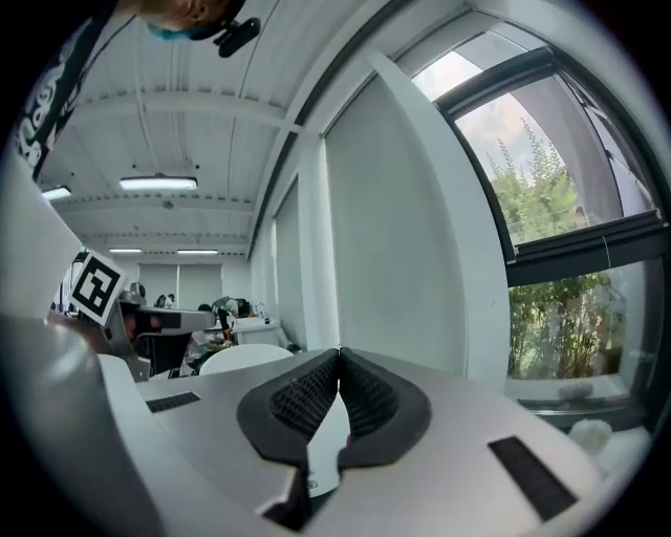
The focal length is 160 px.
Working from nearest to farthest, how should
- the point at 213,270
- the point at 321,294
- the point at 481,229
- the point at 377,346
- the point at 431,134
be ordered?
the point at 481,229, the point at 431,134, the point at 377,346, the point at 321,294, the point at 213,270

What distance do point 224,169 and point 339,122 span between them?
70.85 inches

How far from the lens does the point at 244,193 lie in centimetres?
240.9

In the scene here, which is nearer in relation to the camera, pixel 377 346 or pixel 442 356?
pixel 442 356

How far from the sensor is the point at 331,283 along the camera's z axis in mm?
1097

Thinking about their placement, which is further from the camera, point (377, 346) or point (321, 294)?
point (321, 294)

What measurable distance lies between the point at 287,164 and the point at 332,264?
1.437m

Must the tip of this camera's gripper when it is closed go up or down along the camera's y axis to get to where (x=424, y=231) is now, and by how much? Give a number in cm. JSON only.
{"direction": "up", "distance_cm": 20.3}

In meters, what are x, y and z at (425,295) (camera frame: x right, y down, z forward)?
(0.358, 0.108, 0.584)

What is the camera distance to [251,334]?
1683 mm

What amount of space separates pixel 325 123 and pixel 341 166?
0.644 m

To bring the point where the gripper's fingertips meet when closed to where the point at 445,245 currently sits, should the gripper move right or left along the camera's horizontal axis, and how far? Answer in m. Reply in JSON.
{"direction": "right", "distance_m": 0.408}

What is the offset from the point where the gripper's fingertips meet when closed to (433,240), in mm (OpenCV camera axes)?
(383, -160, 445)

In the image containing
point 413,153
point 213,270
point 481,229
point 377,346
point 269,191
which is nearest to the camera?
point 481,229

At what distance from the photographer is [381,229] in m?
0.775

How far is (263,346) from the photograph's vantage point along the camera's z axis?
127.8cm

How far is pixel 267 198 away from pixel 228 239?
240.5cm

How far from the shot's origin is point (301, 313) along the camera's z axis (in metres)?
1.754

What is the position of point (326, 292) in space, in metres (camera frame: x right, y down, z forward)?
(-0.065, 0.162, 1.066)

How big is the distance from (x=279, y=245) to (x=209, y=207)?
1.627 metres

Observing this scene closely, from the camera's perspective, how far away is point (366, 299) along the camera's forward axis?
867mm

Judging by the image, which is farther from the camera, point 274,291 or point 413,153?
point 274,291

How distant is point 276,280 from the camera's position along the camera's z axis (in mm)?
2574

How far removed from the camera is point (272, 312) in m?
2.504

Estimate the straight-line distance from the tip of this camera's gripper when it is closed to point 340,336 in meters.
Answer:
1.041

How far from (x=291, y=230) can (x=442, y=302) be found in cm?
182.1

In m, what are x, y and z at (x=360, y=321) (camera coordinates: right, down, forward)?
(0.142, 0.316, 0.907)
